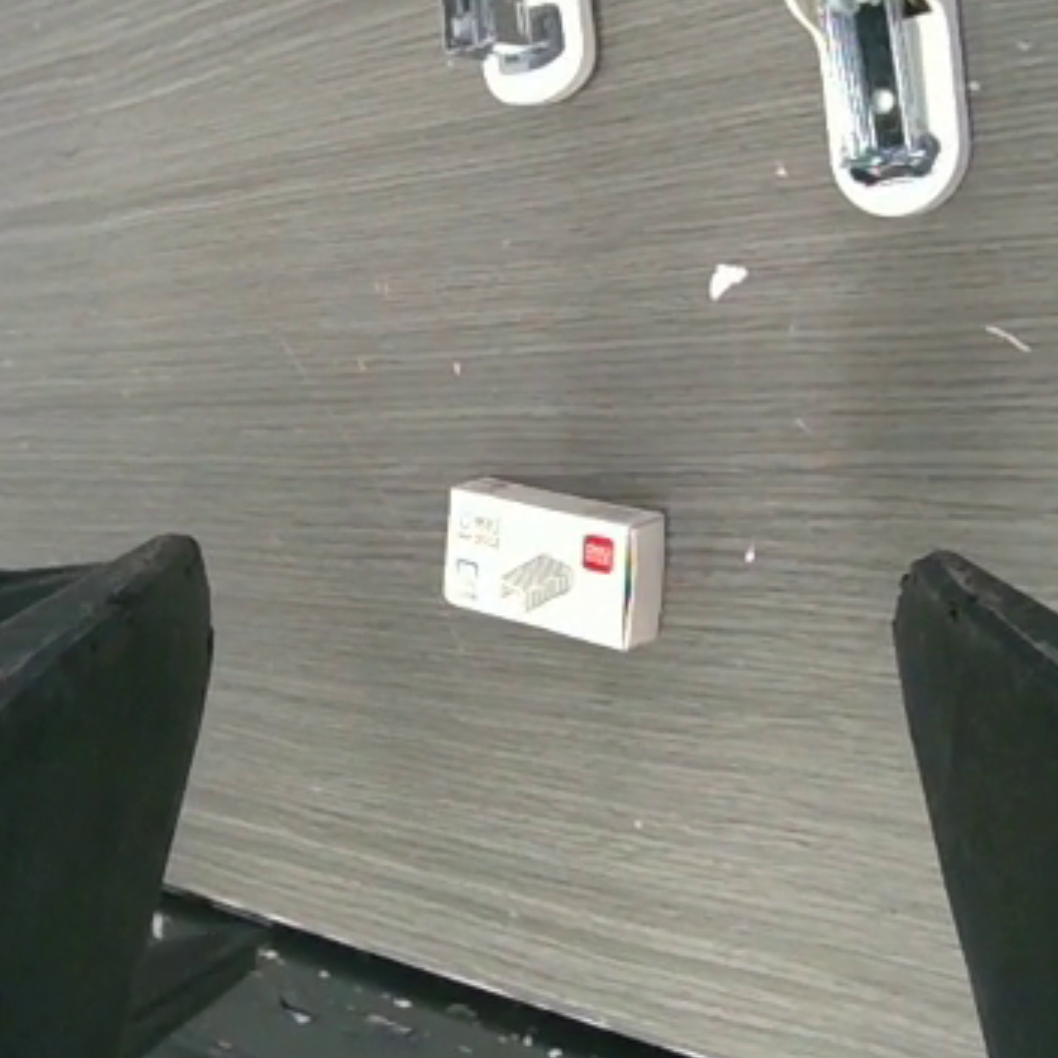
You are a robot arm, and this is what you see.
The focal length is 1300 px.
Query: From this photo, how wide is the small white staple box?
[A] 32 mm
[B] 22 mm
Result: [A] 32 mm
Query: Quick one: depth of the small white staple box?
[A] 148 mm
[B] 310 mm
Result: [B] 310 mm
